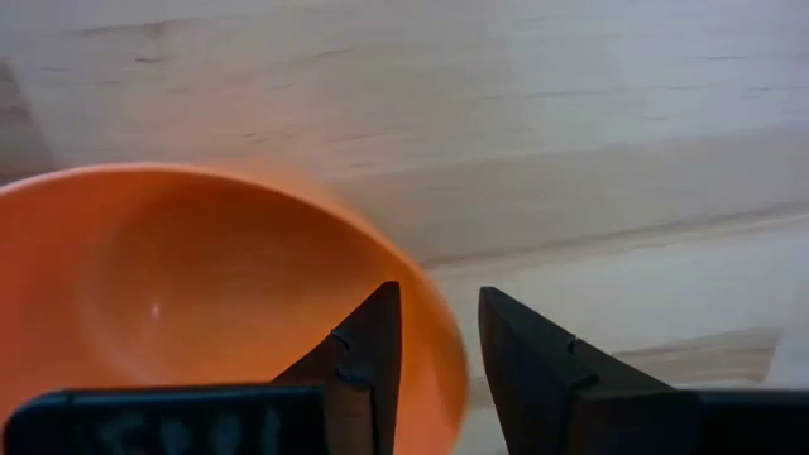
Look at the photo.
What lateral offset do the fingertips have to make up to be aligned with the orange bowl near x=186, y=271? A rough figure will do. Something like 0.08 meters to the left.
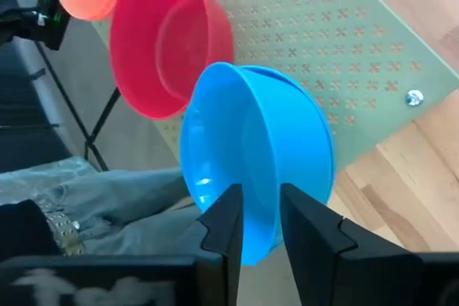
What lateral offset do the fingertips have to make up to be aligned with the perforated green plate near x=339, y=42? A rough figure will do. Something like 0.05 meters to the right.
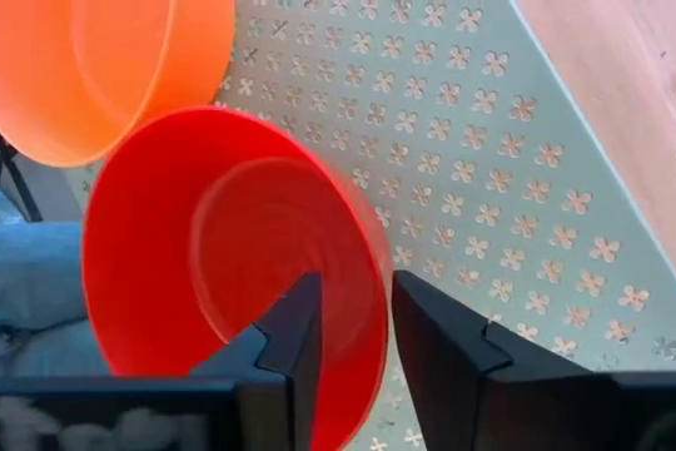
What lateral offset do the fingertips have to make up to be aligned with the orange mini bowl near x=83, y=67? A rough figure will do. Something like 0.13 meters to the left.
